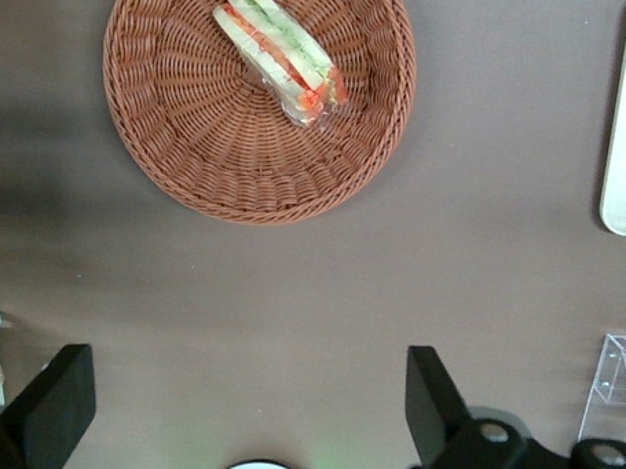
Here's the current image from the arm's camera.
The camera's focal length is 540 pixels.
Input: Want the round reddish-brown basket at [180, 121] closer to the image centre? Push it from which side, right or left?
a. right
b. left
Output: b
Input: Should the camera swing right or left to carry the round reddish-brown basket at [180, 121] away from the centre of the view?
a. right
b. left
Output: a
